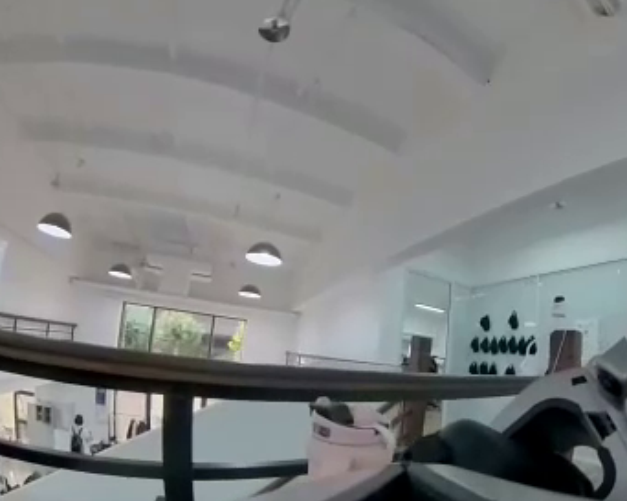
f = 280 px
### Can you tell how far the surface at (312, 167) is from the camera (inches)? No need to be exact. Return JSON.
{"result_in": 178}

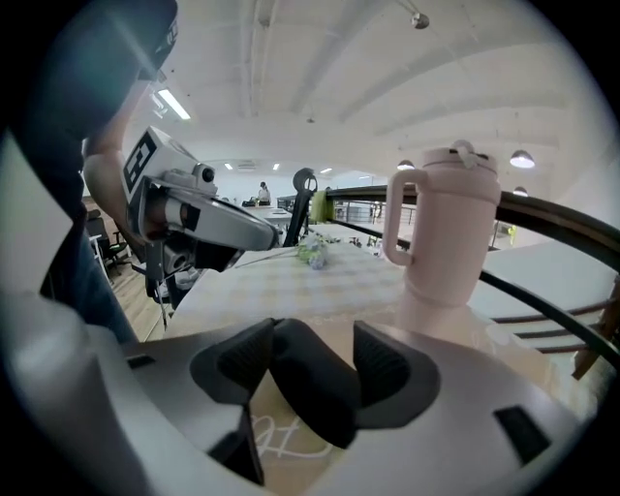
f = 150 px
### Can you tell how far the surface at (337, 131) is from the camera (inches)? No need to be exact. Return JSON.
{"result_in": 162}

